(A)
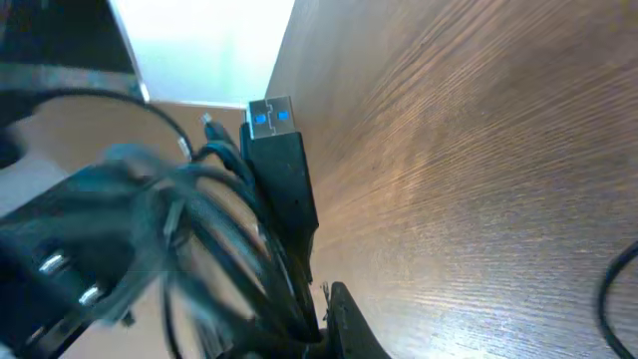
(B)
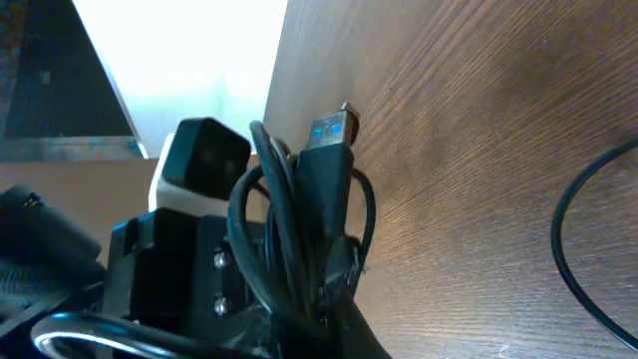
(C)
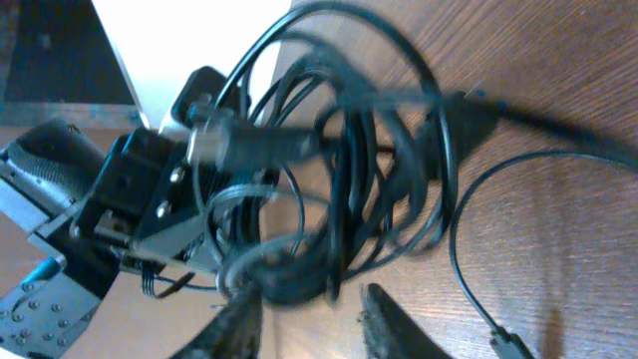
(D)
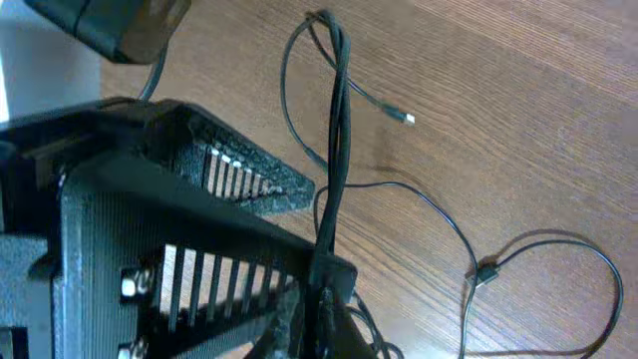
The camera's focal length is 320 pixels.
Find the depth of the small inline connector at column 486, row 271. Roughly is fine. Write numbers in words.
Thirty-three centimetres.

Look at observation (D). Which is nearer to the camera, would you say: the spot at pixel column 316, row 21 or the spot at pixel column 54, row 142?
The spot at pixel column 54, row 142.

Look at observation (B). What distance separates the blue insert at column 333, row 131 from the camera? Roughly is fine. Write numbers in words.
Twelve centimetres.

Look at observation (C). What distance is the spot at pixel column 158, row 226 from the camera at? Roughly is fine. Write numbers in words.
Sixteen centimetres.

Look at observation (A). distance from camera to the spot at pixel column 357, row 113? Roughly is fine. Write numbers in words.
Thirty-seven centimetres.

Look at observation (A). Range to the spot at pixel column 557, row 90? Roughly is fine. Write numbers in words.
Sixteen centimetres.

